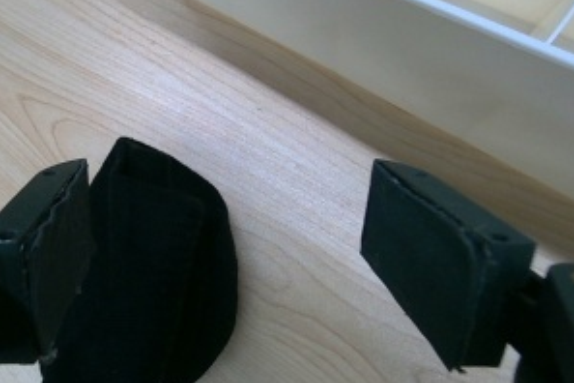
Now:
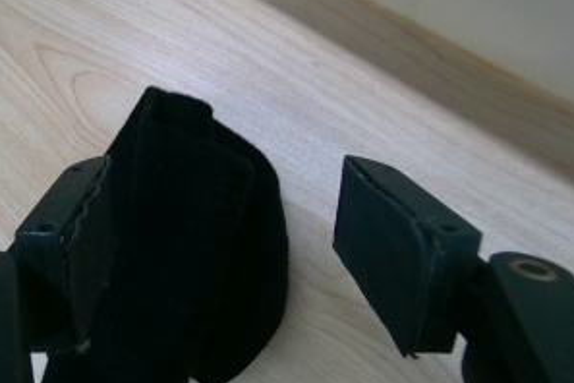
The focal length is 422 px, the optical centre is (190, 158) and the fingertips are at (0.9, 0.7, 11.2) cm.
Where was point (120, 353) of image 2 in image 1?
[96, 365]
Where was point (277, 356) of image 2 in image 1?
[232, 361]
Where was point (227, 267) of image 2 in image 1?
[186, 286]
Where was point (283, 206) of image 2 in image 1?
[232, 232]
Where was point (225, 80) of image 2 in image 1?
[184, 124]
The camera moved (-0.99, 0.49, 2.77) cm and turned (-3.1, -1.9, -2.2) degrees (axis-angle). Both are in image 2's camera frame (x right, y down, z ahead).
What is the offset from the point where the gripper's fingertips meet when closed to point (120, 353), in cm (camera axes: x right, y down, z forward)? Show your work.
Same point in image 1: (96, 365)
Lens distortion: small
With the camera's turn undone = (96, 365) rotated by (3.1, 1.9, 2.2) degrees = (105, 333)
Shift in y = 333 − 353 = -20 px
Pixels from centre = 333 − 158 = 175 px
Depth = (focal length × move down − pixels from centre × move ahead) ÷ shift = (422 × 0.49 − 175 × 2.77) ÷ (-20) = (206.78 − 484.75) ÷ (-20) = -277.97 ÷ (-20) = 13.9 cm
Right of the camera = (x − centre x) × depth ÷ focal length = (120 − 190) × 13.9 ÷ 422 = -2.3 cm
Down from the camera = (y − centre y) × depth ÷ focal length = (353 − 158) × 13.9 ÷ 422 = 6.4 cm
Offset = (right, down, depth) − fingertips = (-2.3, 6.4, 13.9) − (0.9, 0.7, 11.2) = (-3.2, 5.7, 2.7) cm
If I closed now, would that point be between the fingertips? no
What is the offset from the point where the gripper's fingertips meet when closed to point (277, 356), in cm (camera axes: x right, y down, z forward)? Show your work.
Same point in image 1: (232, 361)
Lens distortion: small
With the camera's turn undone = (232, 361) rotated by (3.1, 1.9, 2.2) degrees = (238, 336)
Shift in x = 238 − 277 = -39 px
Pixels from centre = 238 − 190 = 48 px
Depth = (focal length × move right − pixels from centre × move ahead) ÷ shift = (422 × (-0.99) − 48 × 2.77) ÷ (-39) = (-417.78 − 132.96) ÷ (-39) = -550.74 ÷ (-39) = 14.1 cm
Right of the camera = (x − centre x) × depth ÷ focal length = (277 − 190) × 14.1 ÷ 422 = 2.9 cm
Down from the camera = (y − centre y) × depth ÷ focal length = (356 − 158) × 14.1 ÷ 422 = 6.6 cm
Offset = (right, down, depth) − fingertips = (2.9, 6.6, 14.1) − (0.9, 0.7, 11.2) = (2.0, 5.9, 2.9) cm
If I closed now, would that point be between the fingertips? no
